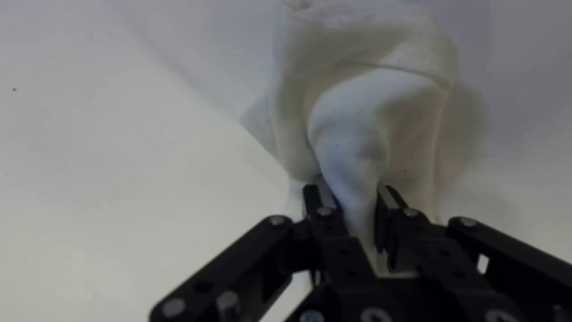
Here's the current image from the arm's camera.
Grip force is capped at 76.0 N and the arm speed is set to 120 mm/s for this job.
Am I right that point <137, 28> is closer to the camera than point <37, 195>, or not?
Yes.

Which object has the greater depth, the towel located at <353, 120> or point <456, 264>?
The towel located at <353, 120>.

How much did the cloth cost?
The photo doesn't show what the cloth cost, so I can't tell.

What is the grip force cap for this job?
76.0 N

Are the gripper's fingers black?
Yes, they are black.

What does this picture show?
A black gripper is at the bottom of the view with a bunched white cloth between its fingers, over a plain pale surface.

